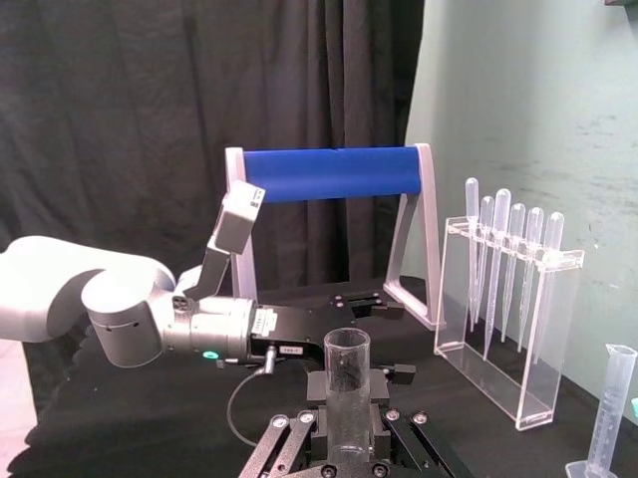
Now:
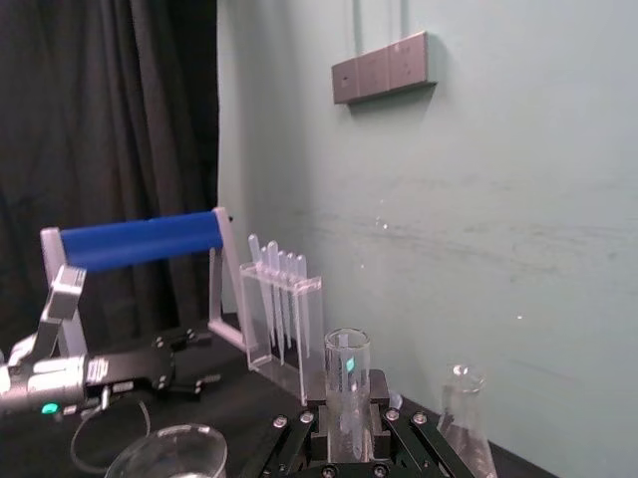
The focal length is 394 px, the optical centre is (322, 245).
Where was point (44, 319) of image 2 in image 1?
[212, 245]
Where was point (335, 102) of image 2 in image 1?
[605, 3]
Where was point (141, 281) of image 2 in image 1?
[315, 226]
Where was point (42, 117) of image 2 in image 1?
[243, 48]
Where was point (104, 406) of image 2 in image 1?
[267, 370]
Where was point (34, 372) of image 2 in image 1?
[199, 310]
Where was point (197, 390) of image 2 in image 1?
[385, 379]
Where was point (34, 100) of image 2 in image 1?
[238, 30]
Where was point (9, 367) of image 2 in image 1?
[174, 298]
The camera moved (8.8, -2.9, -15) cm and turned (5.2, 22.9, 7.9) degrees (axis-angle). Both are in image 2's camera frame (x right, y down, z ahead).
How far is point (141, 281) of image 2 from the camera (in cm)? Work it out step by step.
Match in image 1: (315, 226)
Lens distortion: small
With the camera's turn undone = (315, 226) rotated by (-5.2, -22.9, -7.9) degrees = (147, 275)
Disparity in x = 147 − 141 = 6 px, too small to triangulate
Estimated depth ≈ 113.5 cm
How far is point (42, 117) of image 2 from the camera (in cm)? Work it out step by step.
Match in image 1: (243, 48)
Lens distortion: small
With the camera's turn undone = (243, 48) rotated by (-5.2, -22.9, -7.9) degrees = (32, 84)
Disparity in y = 84 − 117 = -33 px
Pixels from centre = 84 − 245 = -161 px
Depth = (focal length × move down − pixels from centre × move ahead) / disparity = (394 × (-2.9) − (-161) × (-15)) / (-33) = (-1142.6 − 2415) / (-33) = -3557.6 / (-33) = 107.8 cm
